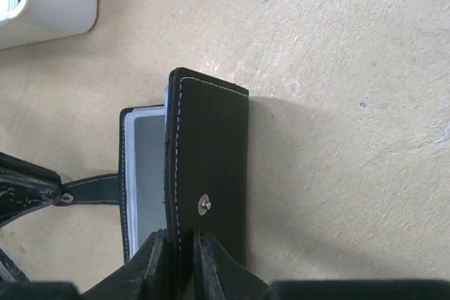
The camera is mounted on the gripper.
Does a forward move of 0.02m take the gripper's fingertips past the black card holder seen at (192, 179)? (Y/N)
Y

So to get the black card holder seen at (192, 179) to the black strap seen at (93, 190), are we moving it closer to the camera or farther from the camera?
farther

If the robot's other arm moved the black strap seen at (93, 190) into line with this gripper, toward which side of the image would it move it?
right

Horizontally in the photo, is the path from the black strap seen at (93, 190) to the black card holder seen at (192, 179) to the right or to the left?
right

